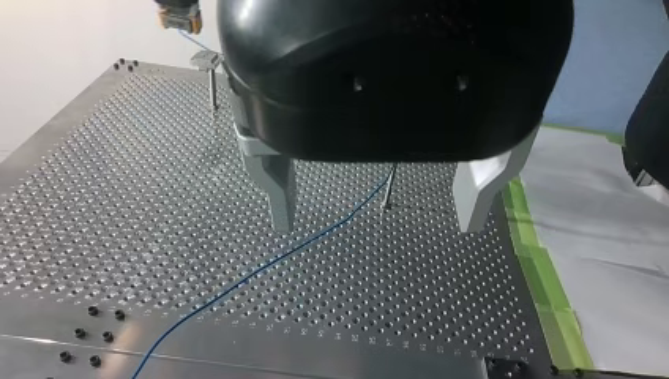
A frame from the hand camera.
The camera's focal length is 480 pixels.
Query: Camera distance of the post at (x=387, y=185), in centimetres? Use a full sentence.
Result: The z-distance from the camera to the post at (x=387, y=185) is 74.8 cm.
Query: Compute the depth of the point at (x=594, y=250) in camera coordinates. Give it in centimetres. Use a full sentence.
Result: The estimated depth of the point at (x=594, y=250) from the camera is 76.1 cm.
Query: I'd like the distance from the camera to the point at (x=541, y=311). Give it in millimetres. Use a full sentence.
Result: The camera is separated from the point at (x=541, y=311) by 632 mm.
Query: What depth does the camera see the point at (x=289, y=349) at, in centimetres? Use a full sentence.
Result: The point at (x=289, y=349) has a depth from the camera of 53.9 cm.
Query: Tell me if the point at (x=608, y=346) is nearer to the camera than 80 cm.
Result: yep
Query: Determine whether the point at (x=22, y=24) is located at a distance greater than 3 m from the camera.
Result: nope
